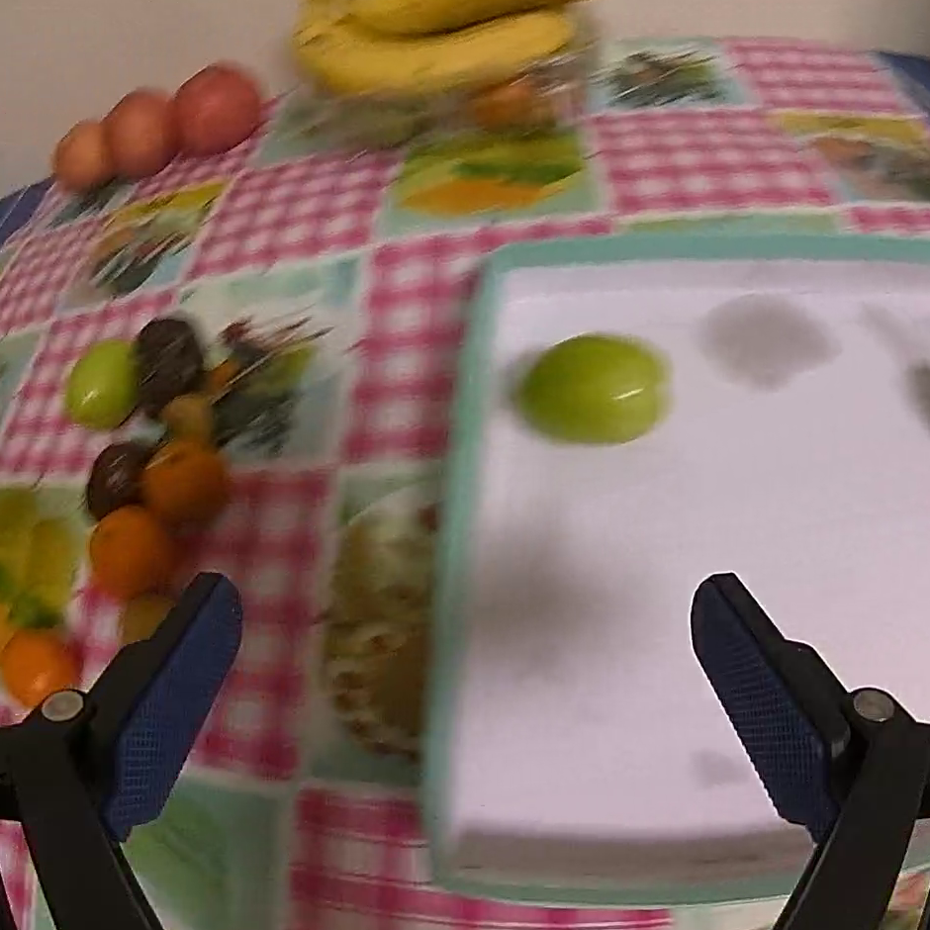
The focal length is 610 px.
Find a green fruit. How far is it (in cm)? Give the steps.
Position in the image: (595, 388)
Edge pixels: (514, 389), (669, 389)
Apparent size = 669 - 514 = 155 px
Actual size: about 5.3 cm
Depth = focal length * actual size / apparent size = 610 * 5.3 / 155 = 20.9 cm
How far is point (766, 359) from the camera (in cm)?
21.8
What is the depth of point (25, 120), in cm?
47.5
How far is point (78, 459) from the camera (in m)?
0.27
